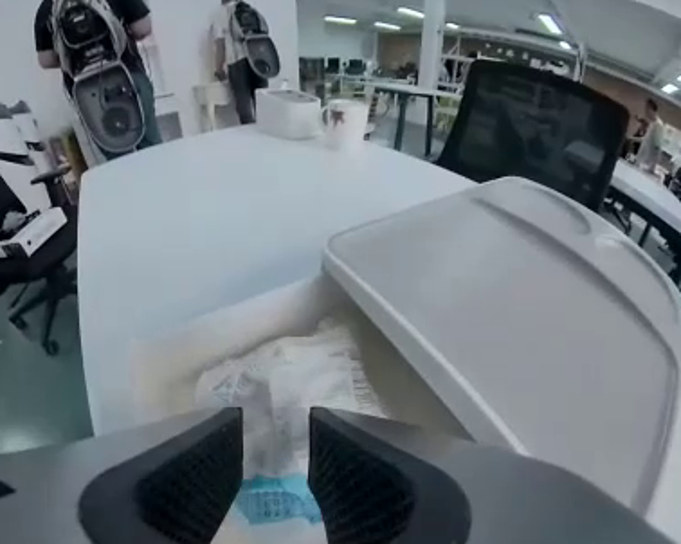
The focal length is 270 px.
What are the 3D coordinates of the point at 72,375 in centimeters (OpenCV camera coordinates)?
(-105.8, 43.5, 72.1)

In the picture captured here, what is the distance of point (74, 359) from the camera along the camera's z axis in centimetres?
76.8

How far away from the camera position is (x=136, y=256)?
232mm

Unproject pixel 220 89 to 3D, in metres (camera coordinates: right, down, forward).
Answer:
(-1.193, -2.002, 2.405)

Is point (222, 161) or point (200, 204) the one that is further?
point (222, 161)

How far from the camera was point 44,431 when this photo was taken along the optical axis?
53.2 centimetres

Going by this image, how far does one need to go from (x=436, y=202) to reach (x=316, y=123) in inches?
19.36

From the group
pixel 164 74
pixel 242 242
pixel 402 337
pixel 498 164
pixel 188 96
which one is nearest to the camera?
pixel 402 337

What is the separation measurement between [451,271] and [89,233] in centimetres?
40.0

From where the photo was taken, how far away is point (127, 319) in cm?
17.5

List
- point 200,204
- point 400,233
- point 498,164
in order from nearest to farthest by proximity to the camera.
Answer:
point 400,233, point 200,204, point 498,164

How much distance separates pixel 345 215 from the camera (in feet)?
1.079

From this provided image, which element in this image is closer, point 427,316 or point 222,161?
point 427,316

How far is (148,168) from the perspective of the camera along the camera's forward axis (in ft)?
1.383

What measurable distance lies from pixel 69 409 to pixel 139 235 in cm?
101.6

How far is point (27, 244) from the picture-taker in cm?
60.2

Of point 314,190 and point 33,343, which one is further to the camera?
point 33,343

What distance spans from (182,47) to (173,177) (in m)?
3.067

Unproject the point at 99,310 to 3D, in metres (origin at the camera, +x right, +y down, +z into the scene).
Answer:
(-0.206, 0.034, 0.176)

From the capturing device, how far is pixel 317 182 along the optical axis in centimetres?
39.5

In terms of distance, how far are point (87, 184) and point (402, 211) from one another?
570 mm

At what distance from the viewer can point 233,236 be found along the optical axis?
0.275m

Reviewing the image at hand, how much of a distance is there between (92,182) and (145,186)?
160mm
